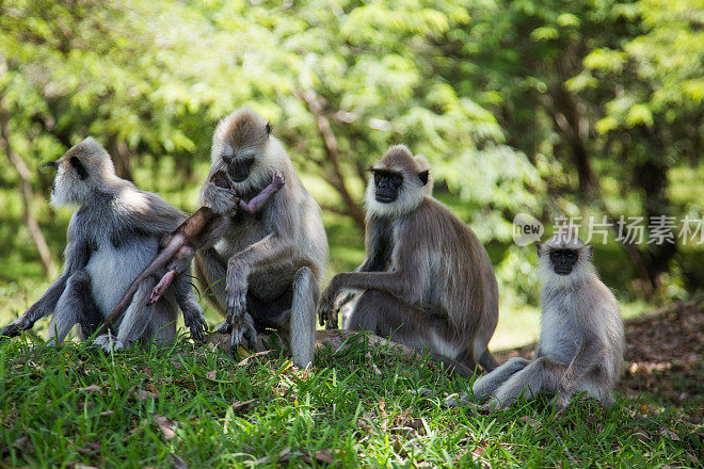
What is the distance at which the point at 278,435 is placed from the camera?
3180 millimetres

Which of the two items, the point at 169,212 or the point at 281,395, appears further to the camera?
the point at 169,212

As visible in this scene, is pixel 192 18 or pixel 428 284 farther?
pixel 192 18

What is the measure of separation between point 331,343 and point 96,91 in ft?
19.9

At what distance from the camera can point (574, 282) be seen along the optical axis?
14.3ft

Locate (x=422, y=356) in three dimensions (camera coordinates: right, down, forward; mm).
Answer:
(455, 787, 4487)

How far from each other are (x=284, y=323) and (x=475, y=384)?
1.23 metres

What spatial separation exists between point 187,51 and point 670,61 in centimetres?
659

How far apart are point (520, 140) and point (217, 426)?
1205 centimetres

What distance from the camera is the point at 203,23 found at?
886cm

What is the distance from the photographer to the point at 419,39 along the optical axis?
12102 mm

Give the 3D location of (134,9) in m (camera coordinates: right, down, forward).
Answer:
(-2.61, -2.71, 8.20)

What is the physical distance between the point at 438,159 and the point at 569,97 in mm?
5008

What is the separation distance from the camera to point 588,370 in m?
4.05

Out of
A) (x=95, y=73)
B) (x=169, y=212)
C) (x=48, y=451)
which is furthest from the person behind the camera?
(x=95, y=73)

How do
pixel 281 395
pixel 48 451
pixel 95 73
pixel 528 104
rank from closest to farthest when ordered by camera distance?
pixel 48 451 < pixel 281 395 < pixel 95 73 < pixel 528 104

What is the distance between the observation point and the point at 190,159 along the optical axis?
15841 millimetres

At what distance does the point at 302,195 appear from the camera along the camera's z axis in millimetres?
4391

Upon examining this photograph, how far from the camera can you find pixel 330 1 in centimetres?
954

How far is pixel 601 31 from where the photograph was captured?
511 inches

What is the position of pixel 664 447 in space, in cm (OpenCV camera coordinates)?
(171, 117, 388)

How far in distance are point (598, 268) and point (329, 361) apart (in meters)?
12.9

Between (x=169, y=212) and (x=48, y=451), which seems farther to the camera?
(x=169, y=212)
